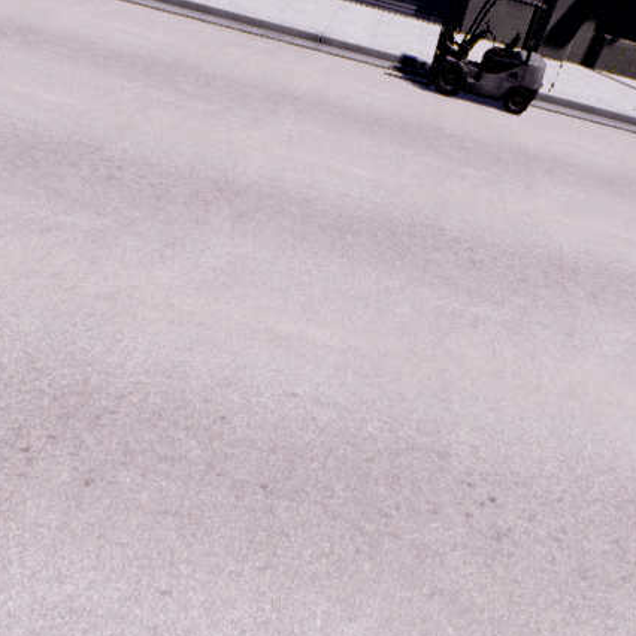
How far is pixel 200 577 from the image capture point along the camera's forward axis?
11.4 ft

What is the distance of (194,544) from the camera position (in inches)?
142

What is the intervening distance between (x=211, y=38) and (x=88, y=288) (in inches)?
334

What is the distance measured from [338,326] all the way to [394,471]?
1.75 meters

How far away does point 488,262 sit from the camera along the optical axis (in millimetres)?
6506

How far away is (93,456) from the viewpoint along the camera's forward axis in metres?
4.00

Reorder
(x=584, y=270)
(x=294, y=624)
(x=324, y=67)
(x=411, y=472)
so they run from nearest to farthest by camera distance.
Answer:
(x=294, y=624)
(x=411, y=472)
(x=584, y=270)
(x=324, y=67)

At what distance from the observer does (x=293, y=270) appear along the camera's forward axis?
584 cm

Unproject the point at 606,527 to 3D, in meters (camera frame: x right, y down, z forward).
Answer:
(2.55, 1.85, 3.95)

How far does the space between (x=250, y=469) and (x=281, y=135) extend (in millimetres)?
6123

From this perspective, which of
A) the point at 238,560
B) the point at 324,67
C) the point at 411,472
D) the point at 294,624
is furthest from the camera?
the point at 324,67

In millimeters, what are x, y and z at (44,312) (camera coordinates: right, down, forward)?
(-2581, -58, 4957)

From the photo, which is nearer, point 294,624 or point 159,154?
point 294,624

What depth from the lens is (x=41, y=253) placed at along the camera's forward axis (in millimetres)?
5532

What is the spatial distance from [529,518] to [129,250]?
4.99 m

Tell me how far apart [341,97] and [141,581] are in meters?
9.24

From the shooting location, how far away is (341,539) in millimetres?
3705

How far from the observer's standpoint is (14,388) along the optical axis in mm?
4349

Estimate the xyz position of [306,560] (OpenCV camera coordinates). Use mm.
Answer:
(-61, 1779, 3583)

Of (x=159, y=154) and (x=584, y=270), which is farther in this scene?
(x=159, y=154)

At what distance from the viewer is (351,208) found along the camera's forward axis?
22.9 feet

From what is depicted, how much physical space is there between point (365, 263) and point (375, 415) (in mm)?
2288

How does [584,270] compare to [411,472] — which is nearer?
[411,472]
